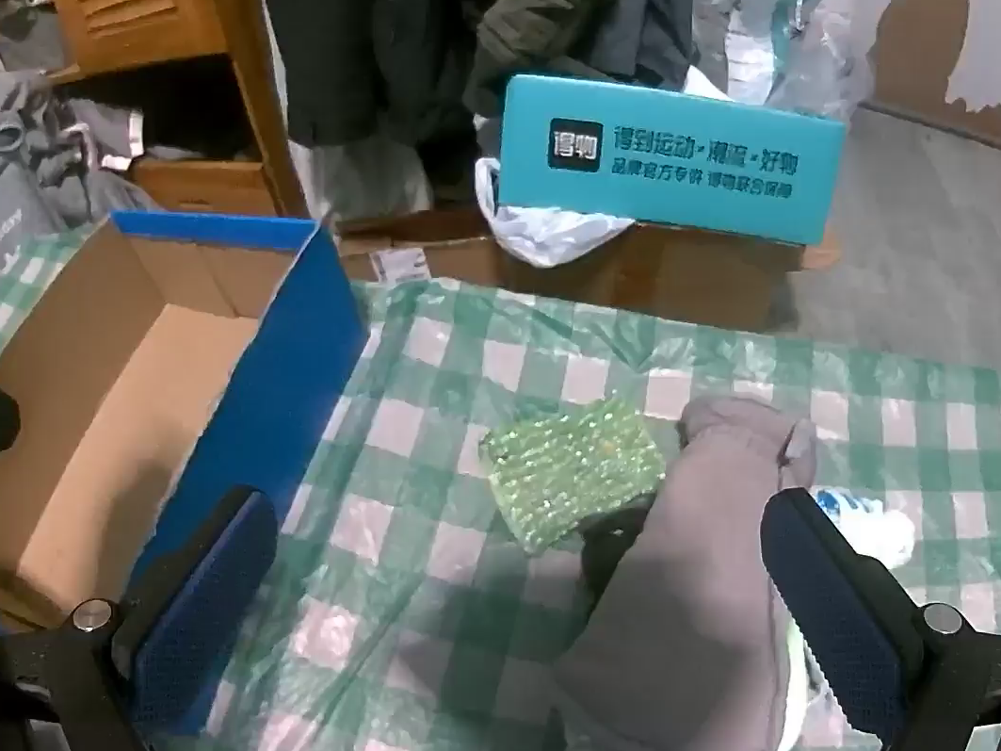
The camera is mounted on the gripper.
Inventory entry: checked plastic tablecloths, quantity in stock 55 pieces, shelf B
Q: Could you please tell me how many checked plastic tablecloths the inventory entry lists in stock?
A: 55 pieces
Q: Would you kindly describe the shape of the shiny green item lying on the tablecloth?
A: Roughly rectangular
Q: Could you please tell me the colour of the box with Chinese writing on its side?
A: Teal
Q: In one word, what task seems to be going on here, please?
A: Tidying
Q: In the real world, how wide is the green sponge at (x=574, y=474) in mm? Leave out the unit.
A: 72
